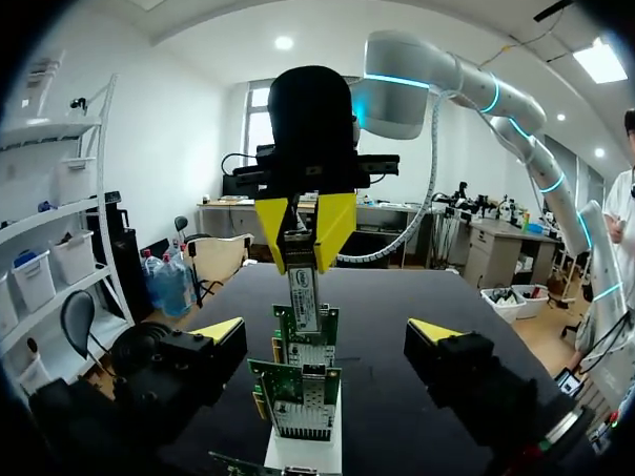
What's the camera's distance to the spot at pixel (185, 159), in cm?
220.5 cm or so.
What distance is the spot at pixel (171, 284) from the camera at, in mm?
The depth is 1411 mm.
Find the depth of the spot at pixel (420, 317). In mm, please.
Estimated at 408 mm.
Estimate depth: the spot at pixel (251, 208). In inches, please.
Estimated at 94.8 in.
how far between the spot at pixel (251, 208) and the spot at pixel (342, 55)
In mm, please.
2129 mm or so.
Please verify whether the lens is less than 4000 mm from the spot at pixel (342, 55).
Yes
